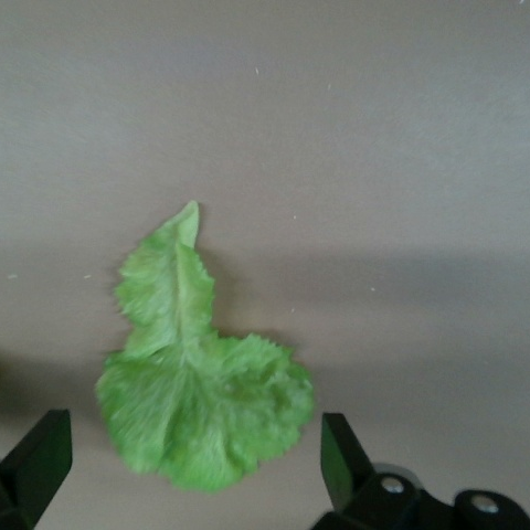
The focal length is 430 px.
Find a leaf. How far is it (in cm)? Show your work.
Location: (199, 405)
Edge pixels: (120, 272), (251, 471)
Size in the image = √((251 − 120)² + (471 − 272)²) = 238 px
Real size ≈ 14.5 cm
Distance from the camera = focal length × real size / size in the image = 430 × 14.5 / 238 = 26.2 cm
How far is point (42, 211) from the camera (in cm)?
23.9
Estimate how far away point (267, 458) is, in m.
0.260
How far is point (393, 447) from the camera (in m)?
0.264
